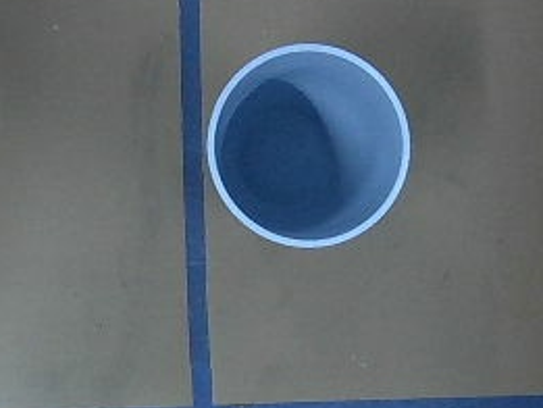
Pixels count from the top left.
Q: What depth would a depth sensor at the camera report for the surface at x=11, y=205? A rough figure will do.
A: 47 cm
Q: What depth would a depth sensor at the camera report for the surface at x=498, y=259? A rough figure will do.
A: 49 cm
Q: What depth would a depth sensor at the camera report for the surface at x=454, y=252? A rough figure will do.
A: 49 cm
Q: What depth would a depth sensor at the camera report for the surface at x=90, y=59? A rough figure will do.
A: 47 cm
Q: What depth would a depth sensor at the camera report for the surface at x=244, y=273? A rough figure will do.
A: 48 cm
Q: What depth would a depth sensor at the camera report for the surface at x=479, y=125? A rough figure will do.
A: 49 cm
